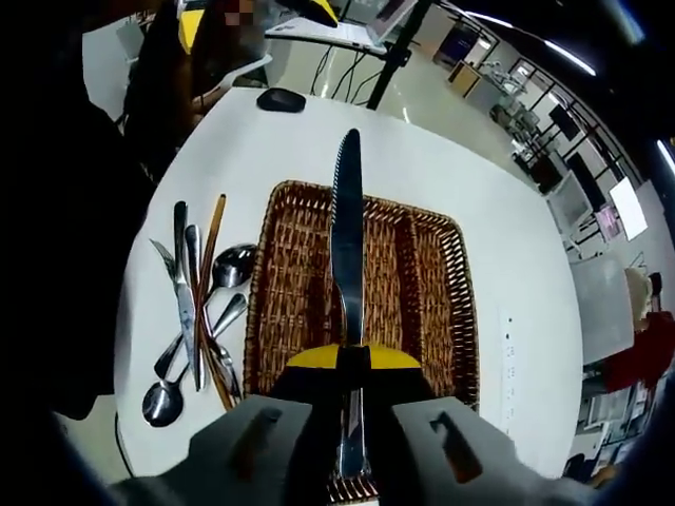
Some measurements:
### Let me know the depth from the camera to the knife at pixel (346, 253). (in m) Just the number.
0.117

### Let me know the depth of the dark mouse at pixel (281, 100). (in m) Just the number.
0.351

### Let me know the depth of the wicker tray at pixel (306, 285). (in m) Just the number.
0.241

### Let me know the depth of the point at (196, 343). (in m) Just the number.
0.165

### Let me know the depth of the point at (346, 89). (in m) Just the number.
2.128

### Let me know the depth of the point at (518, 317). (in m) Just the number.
0.334

